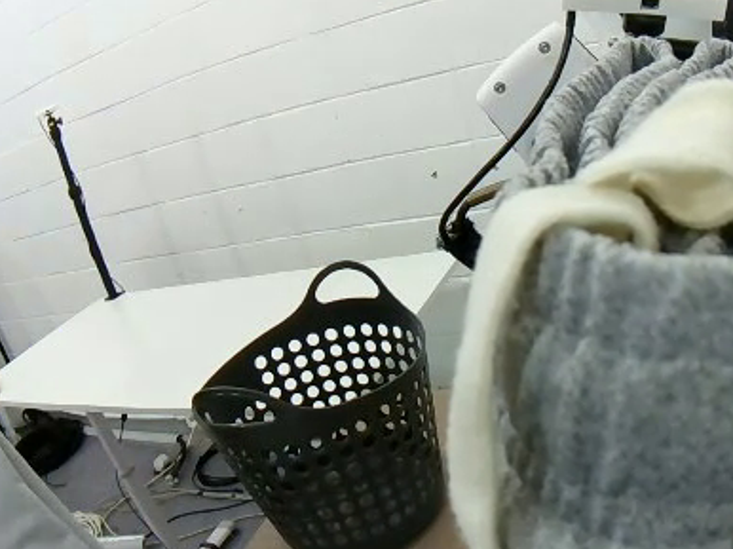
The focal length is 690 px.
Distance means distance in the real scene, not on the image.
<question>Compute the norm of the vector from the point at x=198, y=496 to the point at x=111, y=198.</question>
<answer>3.7 feet</answer>
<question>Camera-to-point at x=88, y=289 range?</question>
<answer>8.7 feet</answer>
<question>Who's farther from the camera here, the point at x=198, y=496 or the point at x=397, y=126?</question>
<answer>The point at x=198, y=496</answer>
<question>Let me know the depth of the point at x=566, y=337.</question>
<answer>0.2 feet</answer>
